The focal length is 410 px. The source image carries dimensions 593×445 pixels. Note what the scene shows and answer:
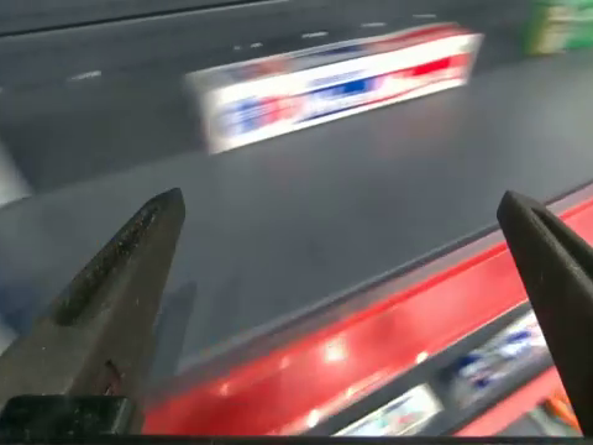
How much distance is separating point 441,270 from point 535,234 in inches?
3.98

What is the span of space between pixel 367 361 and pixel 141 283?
0.431 ft

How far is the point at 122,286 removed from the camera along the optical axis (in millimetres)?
88

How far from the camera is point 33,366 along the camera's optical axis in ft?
0.226

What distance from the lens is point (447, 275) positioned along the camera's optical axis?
20.3cm

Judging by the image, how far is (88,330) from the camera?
0.077 m

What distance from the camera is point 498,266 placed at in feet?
0.713

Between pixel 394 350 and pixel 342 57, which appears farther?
pixel 342 57

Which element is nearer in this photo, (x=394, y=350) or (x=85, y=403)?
(x=85, y=403)

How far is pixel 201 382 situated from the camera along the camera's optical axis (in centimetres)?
16.2

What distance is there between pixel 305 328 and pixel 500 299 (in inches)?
4.66

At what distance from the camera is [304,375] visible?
181mm

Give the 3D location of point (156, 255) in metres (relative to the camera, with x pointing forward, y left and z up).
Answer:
(0.105, 0.036, -0.009)

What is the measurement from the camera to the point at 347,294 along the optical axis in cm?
18.3

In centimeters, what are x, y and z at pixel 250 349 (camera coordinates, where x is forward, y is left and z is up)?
(16.7, 1.9, -5.3)

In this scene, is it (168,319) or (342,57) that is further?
(342,57)
